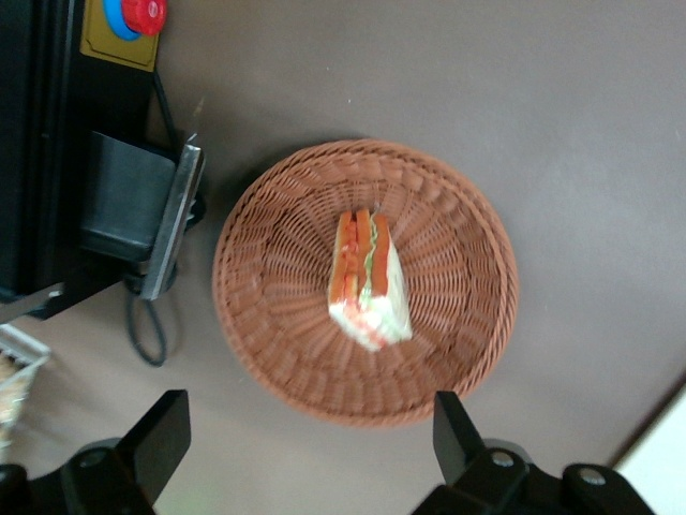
Moving left or right — which one takes the gripper away from the basket at [274, 247]? -> right
Which way should the gripper move sideways to get away from the sandwich, left or right? -> left
